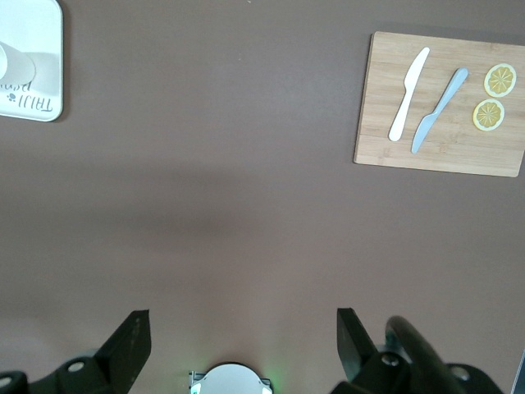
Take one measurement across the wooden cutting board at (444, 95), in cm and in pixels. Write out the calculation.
True size ≈ 24.2 cm
Opposite edges: (437, 170), (451, 39)
Size in pixels = sqrt((451 - 437)^2 + (170 - 39)^2) = 132 px
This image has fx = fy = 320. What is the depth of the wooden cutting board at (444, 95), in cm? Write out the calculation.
Distance from the camera = focal length * true size / size in pixels = 320 * 24.2 / 132 = 58.7 cm
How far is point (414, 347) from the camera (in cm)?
10.4
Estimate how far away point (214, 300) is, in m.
0.692
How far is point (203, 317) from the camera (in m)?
0.701
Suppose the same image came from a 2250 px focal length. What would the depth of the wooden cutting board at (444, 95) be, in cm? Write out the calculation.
Distance from the camera = focal length * true size / size in pixels = 2250 * 24.2 / 132 = 412.5 cm
